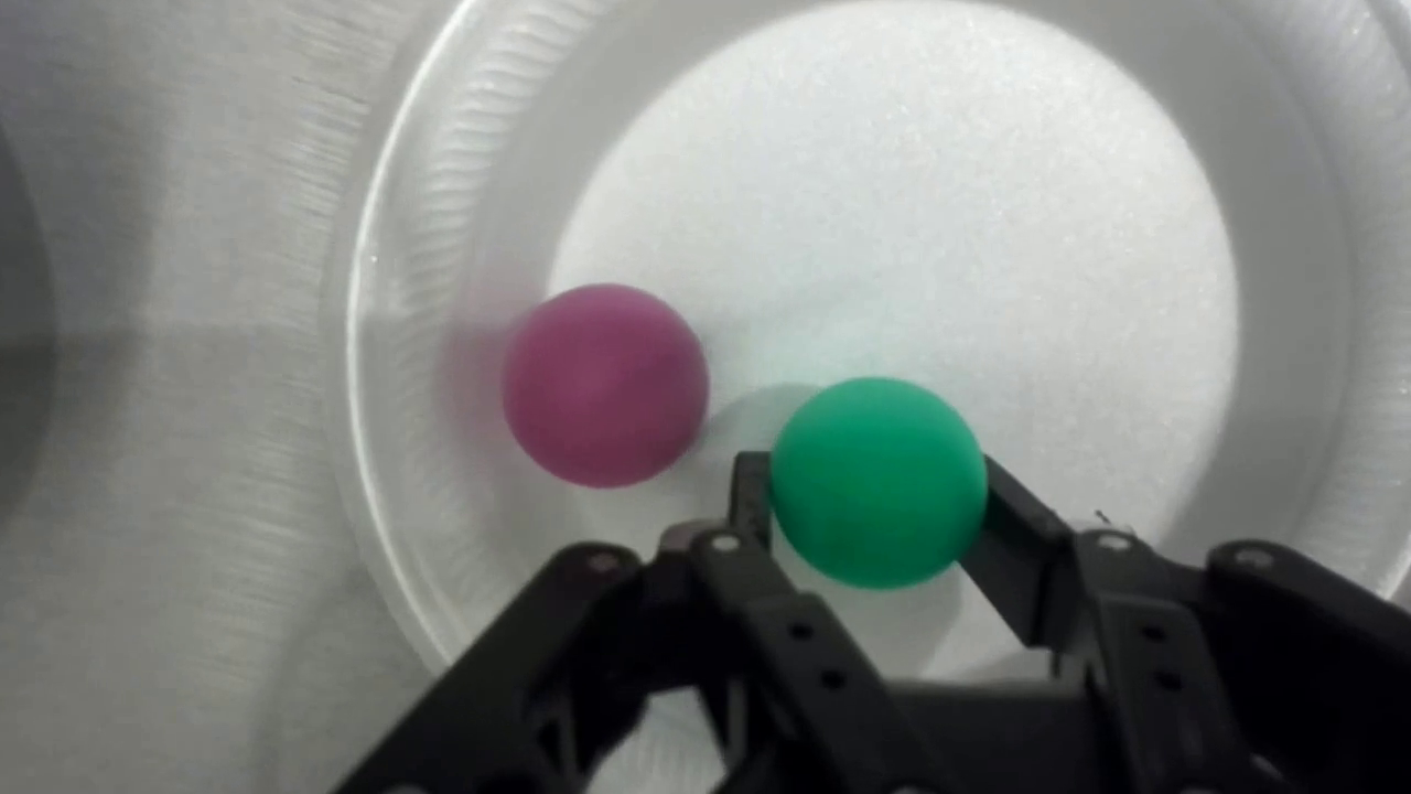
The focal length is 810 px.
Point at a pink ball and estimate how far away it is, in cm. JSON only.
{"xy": [604, 389], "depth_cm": 14.3}
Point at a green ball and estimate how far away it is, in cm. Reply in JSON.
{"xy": [879, 483], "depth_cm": 14.0}
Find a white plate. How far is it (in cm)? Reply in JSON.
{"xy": [1045, 205], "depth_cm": 17.5}
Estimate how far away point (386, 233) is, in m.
0.152
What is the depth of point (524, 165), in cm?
16.2
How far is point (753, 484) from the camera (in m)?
0.149
